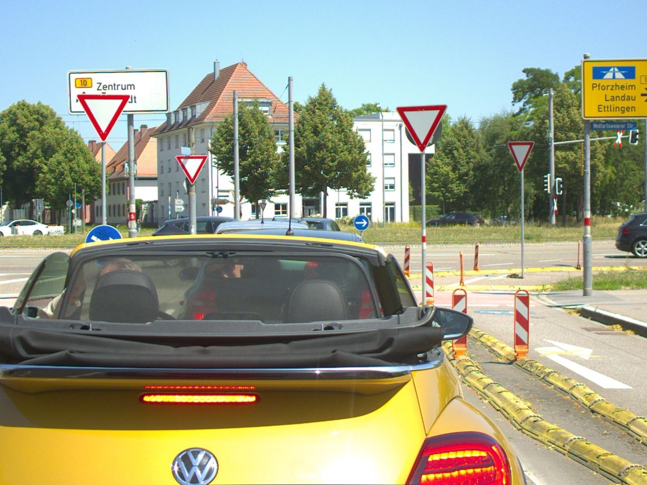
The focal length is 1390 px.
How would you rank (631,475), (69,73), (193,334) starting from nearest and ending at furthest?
(193,334)
(631,475)
(69,73)

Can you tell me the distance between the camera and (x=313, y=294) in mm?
4669

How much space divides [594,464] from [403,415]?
524 centimetres

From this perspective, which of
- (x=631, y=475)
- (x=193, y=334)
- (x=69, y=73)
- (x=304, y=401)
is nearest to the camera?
(x=304, y=401)

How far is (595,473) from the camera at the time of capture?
8.28m

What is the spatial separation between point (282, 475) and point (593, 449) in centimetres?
575

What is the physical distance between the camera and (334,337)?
468 cm

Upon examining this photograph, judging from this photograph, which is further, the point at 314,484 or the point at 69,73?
the point at 69,73

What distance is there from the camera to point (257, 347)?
384 cm

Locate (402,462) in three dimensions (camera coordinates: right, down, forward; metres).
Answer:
(0.20, 0.54, 3.43)

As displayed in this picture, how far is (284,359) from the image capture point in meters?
3.78

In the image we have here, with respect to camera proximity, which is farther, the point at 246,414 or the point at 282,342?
the point at 282,342

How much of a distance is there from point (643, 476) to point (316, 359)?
4.30m

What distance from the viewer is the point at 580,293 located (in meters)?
27.0

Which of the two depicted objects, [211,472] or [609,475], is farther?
[609,475]

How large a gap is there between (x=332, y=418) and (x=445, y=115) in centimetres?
1822

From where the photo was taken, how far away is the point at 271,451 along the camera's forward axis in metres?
3.44

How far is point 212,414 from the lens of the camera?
11.5 feet

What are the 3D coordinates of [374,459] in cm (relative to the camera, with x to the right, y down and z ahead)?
(13, 54, 345)

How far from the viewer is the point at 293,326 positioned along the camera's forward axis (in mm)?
4674

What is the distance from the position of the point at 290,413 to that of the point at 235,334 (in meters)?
1.17

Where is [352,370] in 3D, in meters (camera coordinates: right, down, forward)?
(0.08, 0.34, 3.71)

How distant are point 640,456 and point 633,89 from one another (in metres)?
17.6
